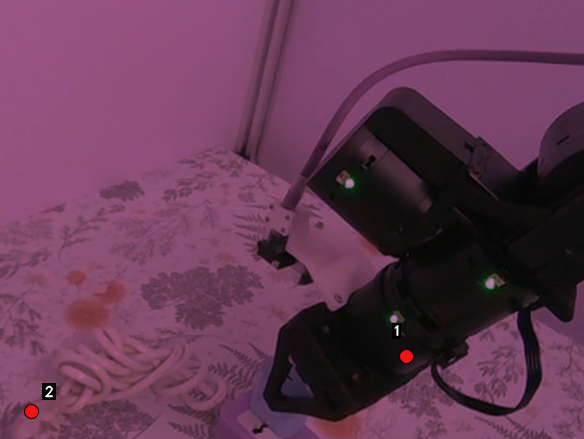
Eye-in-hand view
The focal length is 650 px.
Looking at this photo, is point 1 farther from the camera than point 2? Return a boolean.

false

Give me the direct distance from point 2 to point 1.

277 millimeters

